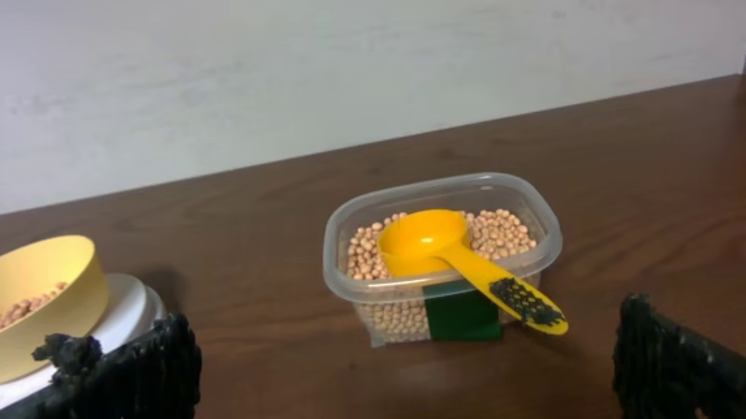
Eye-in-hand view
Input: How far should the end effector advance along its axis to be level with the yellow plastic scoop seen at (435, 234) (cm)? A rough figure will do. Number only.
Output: 20
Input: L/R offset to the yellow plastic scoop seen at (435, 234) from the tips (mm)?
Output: 28 to the right
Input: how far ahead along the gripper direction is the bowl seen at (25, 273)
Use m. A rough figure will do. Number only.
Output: 0.21
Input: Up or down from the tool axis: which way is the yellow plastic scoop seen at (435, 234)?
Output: down
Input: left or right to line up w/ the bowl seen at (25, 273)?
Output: left
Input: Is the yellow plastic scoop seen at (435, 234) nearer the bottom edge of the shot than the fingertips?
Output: no
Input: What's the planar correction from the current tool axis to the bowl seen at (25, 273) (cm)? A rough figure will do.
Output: 30 to the left, 12 down
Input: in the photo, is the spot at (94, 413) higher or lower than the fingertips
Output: lower
